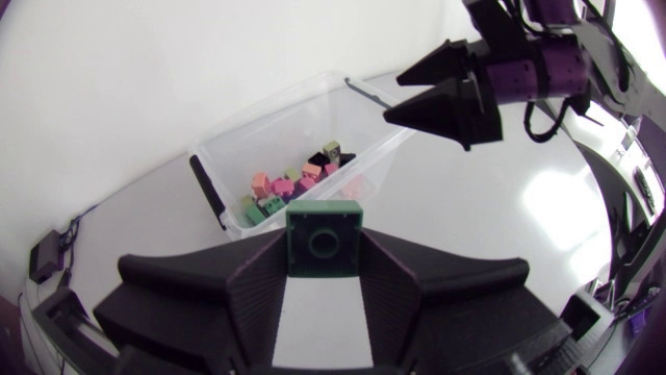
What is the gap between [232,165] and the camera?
0.354 metres

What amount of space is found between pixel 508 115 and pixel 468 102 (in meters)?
0.695

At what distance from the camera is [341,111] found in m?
0.431

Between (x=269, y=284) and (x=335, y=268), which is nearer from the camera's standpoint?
(x=269, y=284)

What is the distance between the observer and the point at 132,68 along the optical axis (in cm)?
33.5

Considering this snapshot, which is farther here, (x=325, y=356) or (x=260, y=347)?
(x=325, y=356)

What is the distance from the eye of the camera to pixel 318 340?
0.279m

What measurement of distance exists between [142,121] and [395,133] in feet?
1.756

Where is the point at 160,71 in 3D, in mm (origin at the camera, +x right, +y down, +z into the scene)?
(-345, -209, 382)

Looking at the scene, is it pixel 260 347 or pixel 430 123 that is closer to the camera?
pixel 260 347

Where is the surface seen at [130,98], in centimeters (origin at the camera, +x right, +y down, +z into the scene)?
(-42.2, -15.7, 37.2)

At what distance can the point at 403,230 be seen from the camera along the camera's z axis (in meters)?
0.385

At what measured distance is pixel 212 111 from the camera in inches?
20.63

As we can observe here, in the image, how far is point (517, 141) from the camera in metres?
0.511

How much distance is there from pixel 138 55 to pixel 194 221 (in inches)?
14.36

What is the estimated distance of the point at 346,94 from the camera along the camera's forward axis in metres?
0.401

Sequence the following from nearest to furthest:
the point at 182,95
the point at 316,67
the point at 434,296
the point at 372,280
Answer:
the point at 434,296 < the point at 372,280 < the point at 182,95 < the point at 316,67

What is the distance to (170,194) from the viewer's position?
1.505 ft

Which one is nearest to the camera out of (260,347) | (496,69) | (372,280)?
(260,347)

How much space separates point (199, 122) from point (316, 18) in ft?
1.272

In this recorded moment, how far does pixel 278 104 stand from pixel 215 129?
0.105 metres

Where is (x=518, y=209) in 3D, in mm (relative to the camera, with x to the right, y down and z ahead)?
(428, 87, 380)

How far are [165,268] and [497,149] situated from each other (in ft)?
2.207
